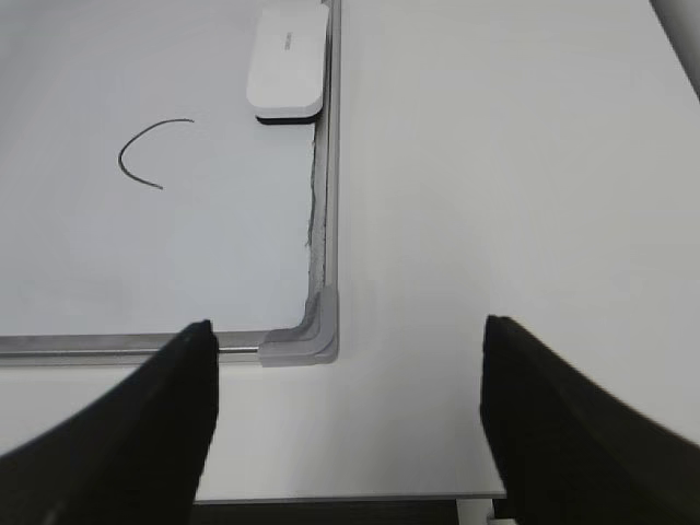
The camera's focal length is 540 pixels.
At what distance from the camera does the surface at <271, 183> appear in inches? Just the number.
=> 16.2
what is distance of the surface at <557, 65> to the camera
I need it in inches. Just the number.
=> 19.1
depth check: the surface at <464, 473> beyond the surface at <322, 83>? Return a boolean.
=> false
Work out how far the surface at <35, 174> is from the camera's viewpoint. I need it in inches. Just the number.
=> 16.9
